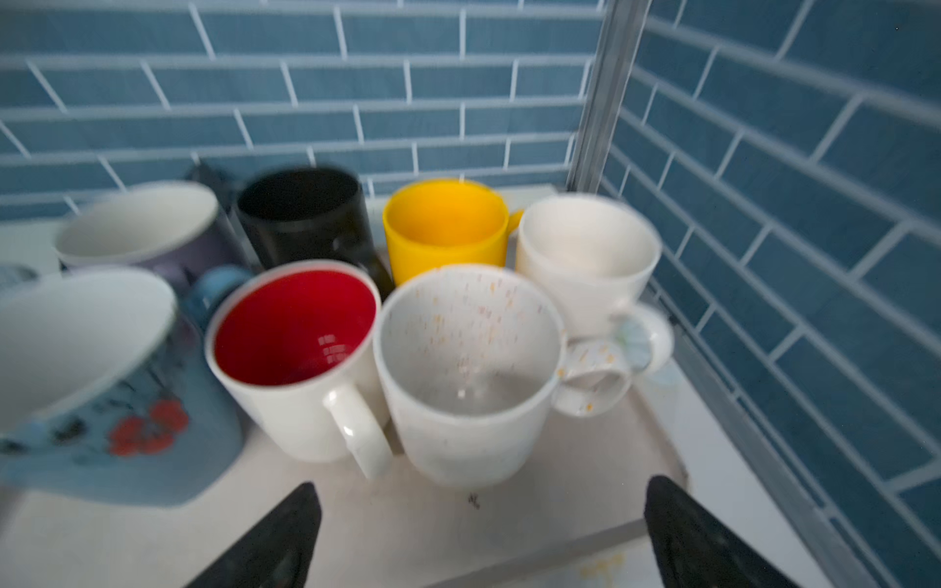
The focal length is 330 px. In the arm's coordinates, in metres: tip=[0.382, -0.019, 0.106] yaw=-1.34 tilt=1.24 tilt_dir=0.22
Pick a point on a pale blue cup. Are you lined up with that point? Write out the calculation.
Pale blue cup: at (119, 417)
Where the gripper would land if lowered straight down: (468, 567)
Gap right in the image ≈ -0.134 m
Gap up in the image ≈ 0.030 m
Image right, in the arm's axes = (cos(yaw), sin(yaw)) = (cos(-1.34), sin(-1.34)) = (0.229, -0.973)
Image up, in the arm's axes = (-sin(yaw), cos(yaw)) = (0.973, 0.229)
Move = gap right × image right + gap up × image up = -0.134 × (0.229, -0.973) + 0.030 × (0.973, 0.229) = (-0.001, 0.137) m
New position = tip + move = (0.382, -0.019) + (-0.001, 0.137) = (0.381, 0.118) m
Length of the move = √((-0.001)² + 0.137²) = 0.137 m
Lined up (within 0.02 m)? 0.137 ≥ 0.02, so no
